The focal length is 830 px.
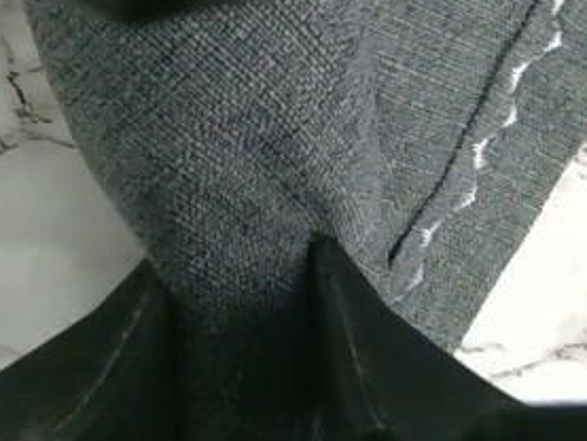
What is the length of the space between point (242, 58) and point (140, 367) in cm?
4.4

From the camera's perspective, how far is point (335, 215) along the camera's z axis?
0.134 metres

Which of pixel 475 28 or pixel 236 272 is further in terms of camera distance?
pixel 475 28

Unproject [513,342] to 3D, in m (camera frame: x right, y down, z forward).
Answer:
(0.053, 0.029, 0.205)

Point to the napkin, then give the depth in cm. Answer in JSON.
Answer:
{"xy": [446, 119], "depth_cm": 16.5}

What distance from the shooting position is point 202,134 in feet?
0.380

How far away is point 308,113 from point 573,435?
0.091m

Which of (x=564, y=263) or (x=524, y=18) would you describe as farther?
(x=564, y=263)

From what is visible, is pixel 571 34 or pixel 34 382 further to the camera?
pixel 571 34

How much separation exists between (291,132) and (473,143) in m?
0.060

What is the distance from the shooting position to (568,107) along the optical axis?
17.1 cm

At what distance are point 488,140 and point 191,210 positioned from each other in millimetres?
74

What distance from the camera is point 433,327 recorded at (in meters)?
0.187

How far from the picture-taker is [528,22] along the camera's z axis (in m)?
0.160

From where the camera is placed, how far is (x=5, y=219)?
0.495ft

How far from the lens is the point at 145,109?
11.3 centimetres

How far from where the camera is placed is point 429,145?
0.544 feet

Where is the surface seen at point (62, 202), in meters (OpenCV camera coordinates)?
(-0.042, -0.003, 0.153)
